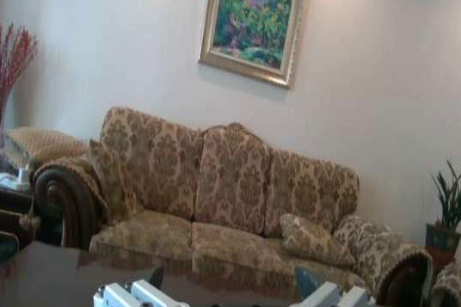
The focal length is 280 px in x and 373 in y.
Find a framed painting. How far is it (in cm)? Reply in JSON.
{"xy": [252, 24], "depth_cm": 231.6}
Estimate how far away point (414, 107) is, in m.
2.50
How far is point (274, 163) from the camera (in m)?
2.16
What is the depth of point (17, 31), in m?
2.17
